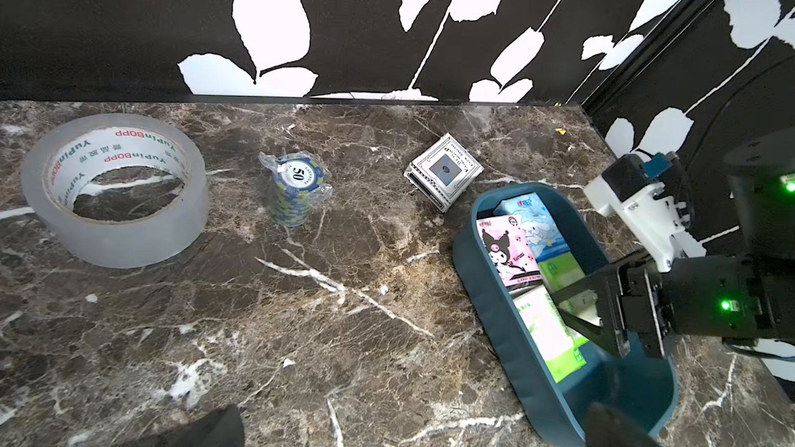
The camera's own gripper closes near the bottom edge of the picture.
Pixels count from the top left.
horizontal and vertical fingertip correction for the tape roll at (97,143) ... left: 23.8 cm / up: 2.7 cm
axial distance tip to the pink pack at (502,235) ... 24.0 cm
axial distance tip to the blue pack at (547,243) ... 25.6 cm
the pink pack at (502,235) side relative to gripper (left/right) ... right
fingers to the tape roll at (97,143) forward along the tool axis ... 19.0 cm
the blue pack at (547,243) lateral position vs fingertips ... right: 13.4 cm
